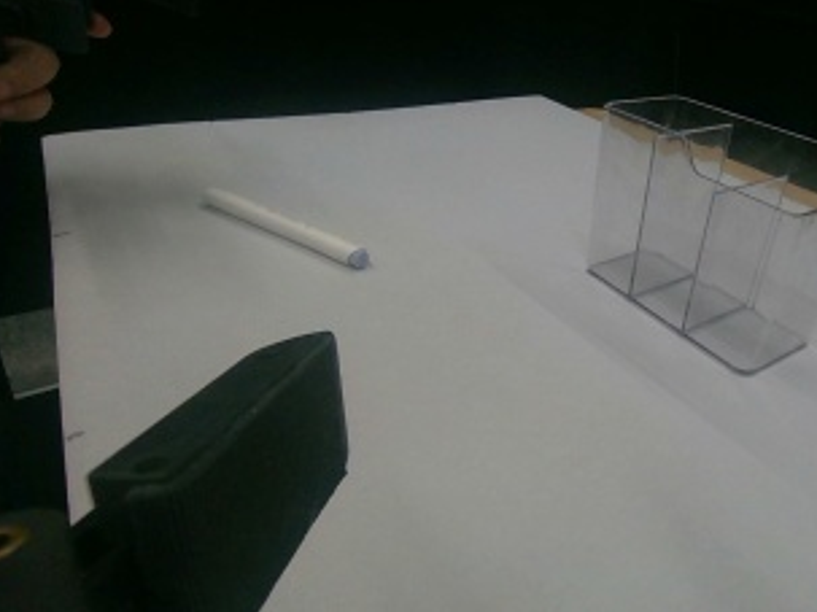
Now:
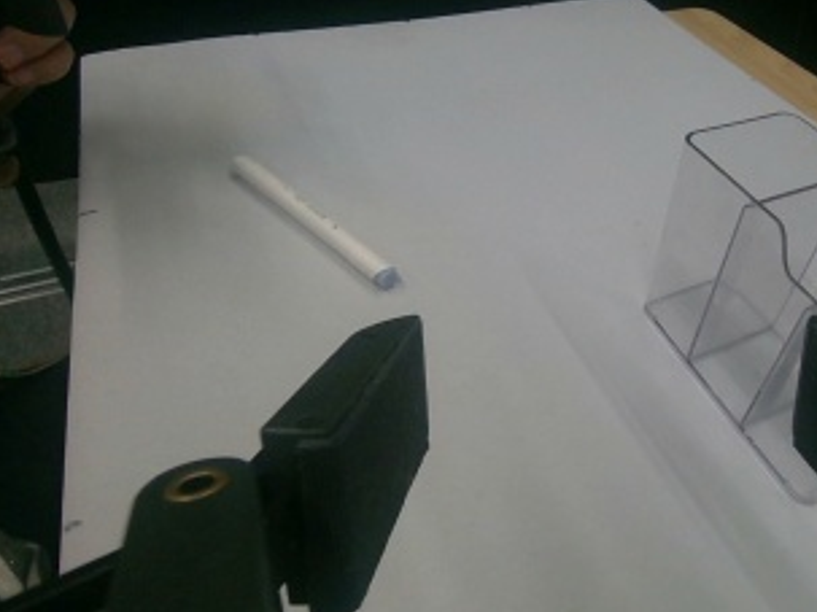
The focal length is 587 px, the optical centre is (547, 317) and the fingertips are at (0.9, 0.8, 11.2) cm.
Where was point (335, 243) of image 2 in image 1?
[307, 240]
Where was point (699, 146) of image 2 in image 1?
[616, 117]
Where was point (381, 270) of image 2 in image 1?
[354, 252]
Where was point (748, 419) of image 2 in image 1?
[686, 328]
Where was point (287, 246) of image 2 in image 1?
[259, 247]
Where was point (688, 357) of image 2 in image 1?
[629, 295]
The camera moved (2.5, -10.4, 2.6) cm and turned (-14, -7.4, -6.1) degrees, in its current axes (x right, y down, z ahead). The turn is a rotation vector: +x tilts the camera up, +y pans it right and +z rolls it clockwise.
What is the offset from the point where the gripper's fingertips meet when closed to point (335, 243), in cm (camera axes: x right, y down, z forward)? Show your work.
In image 1: (307, 240)
Lens distortion: small
Corrected for the turn = (307, 240) rotated by (14, 7.4, 6.1) degrees = (396, 71)
Disparity in y = 71 - 243 = -172 px
Pixels from centre = 71 - 317 = -246 px
Depth = (focal length · move down - pixels from centre · move ahead) / disparity = (587 · (-10.4) - (-246) · 2.6) / (-172) = (-6104.8 - (-639.6)) / (-172) = -5465.2 / (-172) = 31.8 cm
Right of the camera = (x - centre x) · depth / focal length = (335 - 547) · 31.8 / 587 = -11.5 cm
Down from the camera = (y - centre y) · depth / focal length = (243 - 317) · 31.8 / 587 = -4.0 cm
Offset = (right, down, depth) - fingertips = (-11.5, -4.0, 31.8) - (0.9, 0.8, 11.2) = (-12.4, -4.8, 20.6) cm
Would closing now pinch that exact spot? no
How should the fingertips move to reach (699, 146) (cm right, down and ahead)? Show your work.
In image 1: (616, 117)
Lens distortion: small
Corrected for the turn = (616, 117) rotated by (14, 7.4, 6.1) degrees = (742, -56)
Disparity in y = -56 - 146 = -202 px
Pixels from centre = -56 - 317 = -373 px
Depth = (focal length · move down - pixels from centre · move ahead) / disparity = (587 · (-10.4) - (-373) · 2.6) / (-202) = (-6104.8 - (-969.8)) / (-202) = -5135 / (-202) = 25.4 cm
Right of the camera = (x - centre x) · depth / focal length = (699 - 547) · 25.4 / 587 = 6.6 cm
Down from the camera = (y - centre y) · depth / focal length = (146 - 317) · 25.4 / 587 = -7.4 cm
Offset = (right, down, depth) - fingertips = (6.6, -7.4, 25.4) - (0.9, 0.8, 11.2) = (5.7, -8.2, 14.2) cm
Would closing now pinch that exact spot? no
